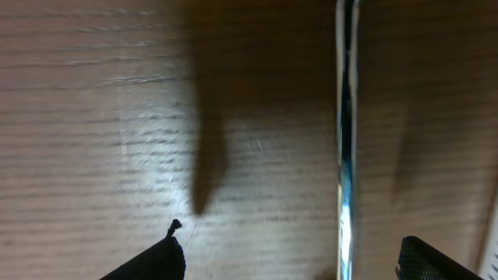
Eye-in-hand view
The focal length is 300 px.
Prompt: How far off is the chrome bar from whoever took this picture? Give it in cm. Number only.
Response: 8.3

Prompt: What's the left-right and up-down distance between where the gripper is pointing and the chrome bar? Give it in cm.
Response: 1.7 to the right and 6.8 up

